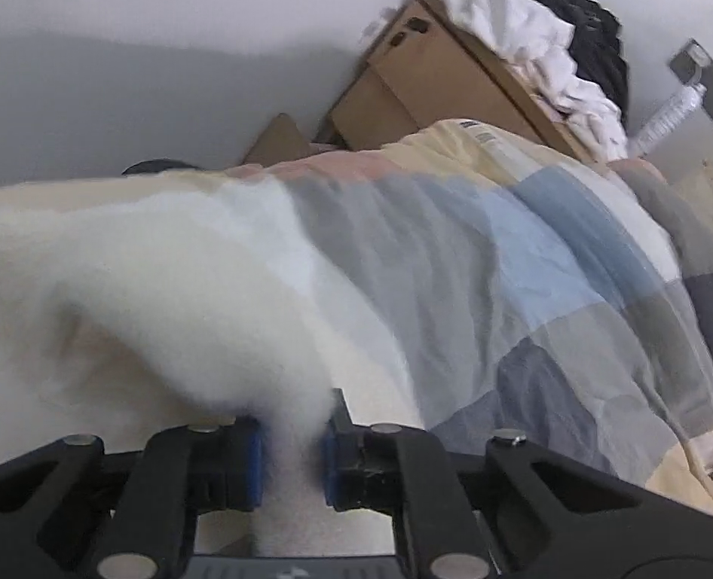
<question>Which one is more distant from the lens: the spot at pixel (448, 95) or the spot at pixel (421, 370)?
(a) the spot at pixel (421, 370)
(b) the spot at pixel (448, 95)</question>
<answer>b</answer>
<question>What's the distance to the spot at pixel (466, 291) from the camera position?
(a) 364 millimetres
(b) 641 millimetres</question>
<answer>a</answer>
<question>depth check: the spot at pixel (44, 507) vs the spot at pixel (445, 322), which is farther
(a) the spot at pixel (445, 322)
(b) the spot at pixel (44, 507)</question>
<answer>a</answer>
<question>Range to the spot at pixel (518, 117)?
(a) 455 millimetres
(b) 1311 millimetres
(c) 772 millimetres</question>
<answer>c</answer>
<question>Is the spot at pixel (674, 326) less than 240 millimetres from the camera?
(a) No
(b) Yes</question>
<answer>a</answer>
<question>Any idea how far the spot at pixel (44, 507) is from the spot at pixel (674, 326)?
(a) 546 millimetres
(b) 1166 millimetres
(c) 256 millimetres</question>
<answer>a</answer>
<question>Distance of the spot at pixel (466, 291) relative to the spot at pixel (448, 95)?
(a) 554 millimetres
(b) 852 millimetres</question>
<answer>a</answer>
